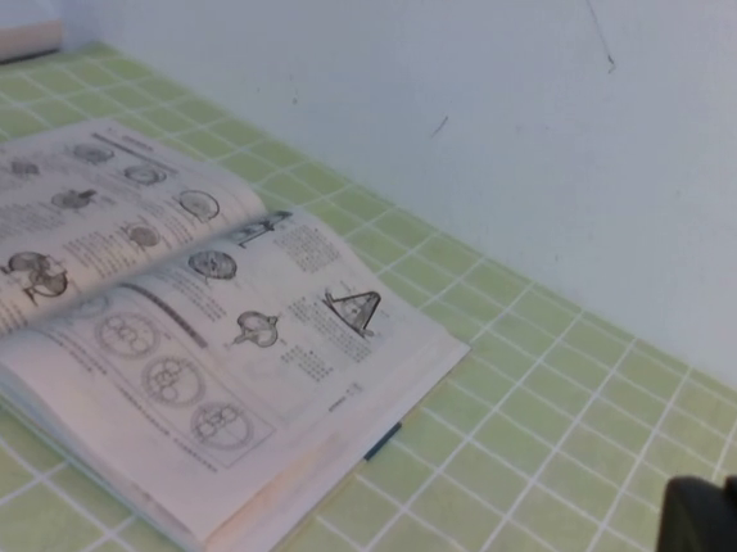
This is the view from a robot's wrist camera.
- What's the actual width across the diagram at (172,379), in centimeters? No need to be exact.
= 3
